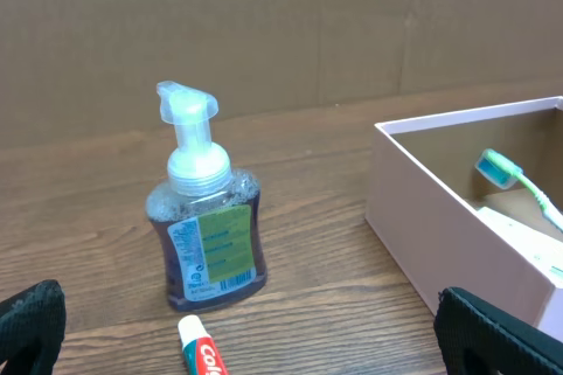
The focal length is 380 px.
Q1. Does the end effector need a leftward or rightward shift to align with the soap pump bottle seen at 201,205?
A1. left

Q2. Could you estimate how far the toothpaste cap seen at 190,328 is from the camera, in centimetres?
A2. 26.3

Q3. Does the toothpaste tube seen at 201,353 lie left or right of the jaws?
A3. left

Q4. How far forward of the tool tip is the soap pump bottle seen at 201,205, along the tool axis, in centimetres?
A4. 14.4

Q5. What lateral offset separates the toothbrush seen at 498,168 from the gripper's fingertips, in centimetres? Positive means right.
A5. +22.7

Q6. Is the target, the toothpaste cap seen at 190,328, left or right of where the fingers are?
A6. left

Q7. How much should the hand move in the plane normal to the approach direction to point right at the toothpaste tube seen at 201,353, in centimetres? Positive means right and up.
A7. [-3.3, -14.4]

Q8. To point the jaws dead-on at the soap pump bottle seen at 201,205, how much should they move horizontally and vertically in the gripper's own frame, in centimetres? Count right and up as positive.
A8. [-3.4, -6.2]

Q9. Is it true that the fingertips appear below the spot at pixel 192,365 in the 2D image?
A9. no

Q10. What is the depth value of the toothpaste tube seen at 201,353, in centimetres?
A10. 24.4

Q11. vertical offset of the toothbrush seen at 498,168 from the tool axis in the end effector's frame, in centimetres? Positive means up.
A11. -8.4

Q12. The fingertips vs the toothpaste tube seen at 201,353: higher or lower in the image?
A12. higher

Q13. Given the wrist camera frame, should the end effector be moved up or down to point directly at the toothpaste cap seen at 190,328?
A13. down

